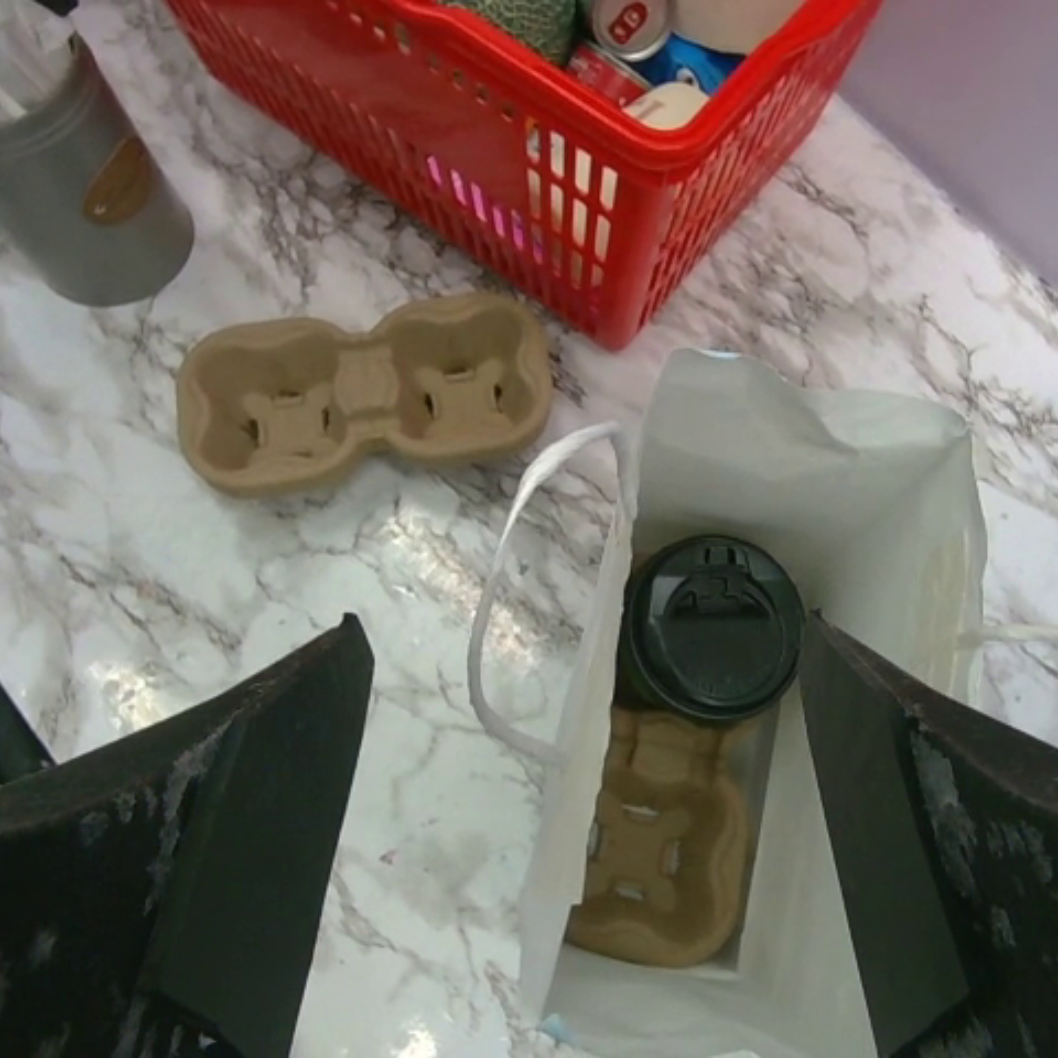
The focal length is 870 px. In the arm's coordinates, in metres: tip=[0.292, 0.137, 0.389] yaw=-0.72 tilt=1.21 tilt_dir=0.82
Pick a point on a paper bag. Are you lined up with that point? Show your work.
Paper bag: at (849, 486)
Where the gripper would land, going straight down: (562, 785)
Offset right in the picture ≈ 0.110 m
Offset up in the picture ≈ 0.099 m
Picture right, in the arm's axes = (cos(yaw), sin(yaw)) = (cos(-0.72), sin(-0.72)) = (0.752, -0.659)
Picture up, in the arm's axes = (-sin(yaw), cos(yaw)) = (0.659, 0.752)
Move = offset right × picture right + offset up × picture up = 0.110 × (0.752, -0.659) + 0.099 × (0.659, 0.752) = (0.148, 0.002) m
Goal = tip + move = (0.292, 0.137) + (0.148, 0.002) = (0.440, 0.139) m
Distance to move = √(0.148² + 0.002²) = 0.148 m
Lined up (within 0.02 m)? 0.148 ≥ 0.02, so no
